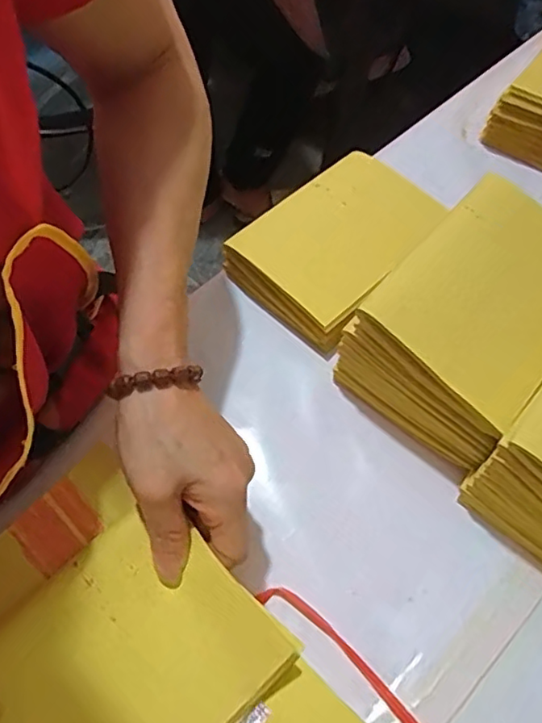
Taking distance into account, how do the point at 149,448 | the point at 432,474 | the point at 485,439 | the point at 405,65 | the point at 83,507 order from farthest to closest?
1. the point at 405,65
2. the point at 432,474
3. the point at 485,439
4. the point at 83,507
5. the point at 149,448

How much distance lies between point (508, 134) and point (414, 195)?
0.14m

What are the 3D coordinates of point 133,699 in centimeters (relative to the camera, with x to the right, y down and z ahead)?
(-6.6, 15.9, 28.9)

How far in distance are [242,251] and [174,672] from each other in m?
0.29

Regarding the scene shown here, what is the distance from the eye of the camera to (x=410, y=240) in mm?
490

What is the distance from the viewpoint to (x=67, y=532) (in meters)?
0.33

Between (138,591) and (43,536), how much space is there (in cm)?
6.5

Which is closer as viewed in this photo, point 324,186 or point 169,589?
point 169,589

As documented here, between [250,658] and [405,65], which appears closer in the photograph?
[250,658]

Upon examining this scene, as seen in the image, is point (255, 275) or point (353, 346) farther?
point (255, 275)

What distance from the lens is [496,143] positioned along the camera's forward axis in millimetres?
585

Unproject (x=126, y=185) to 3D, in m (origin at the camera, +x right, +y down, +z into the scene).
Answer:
(-0.083, -0.101, 0.325)

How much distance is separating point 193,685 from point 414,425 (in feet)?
0.73

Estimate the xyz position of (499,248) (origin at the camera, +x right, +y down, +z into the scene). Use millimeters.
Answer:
(157, -80, 421)

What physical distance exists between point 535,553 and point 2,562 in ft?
1.06

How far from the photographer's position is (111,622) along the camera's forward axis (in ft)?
0.98

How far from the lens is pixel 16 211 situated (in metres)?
0.22

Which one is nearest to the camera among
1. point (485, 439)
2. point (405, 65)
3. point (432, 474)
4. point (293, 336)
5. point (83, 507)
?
point (83, 507)

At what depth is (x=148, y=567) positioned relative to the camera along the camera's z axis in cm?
31.4

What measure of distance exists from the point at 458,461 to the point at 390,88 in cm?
157.9

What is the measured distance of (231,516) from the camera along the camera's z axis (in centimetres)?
30.0

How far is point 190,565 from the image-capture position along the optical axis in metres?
0.32

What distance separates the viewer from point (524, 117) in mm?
544
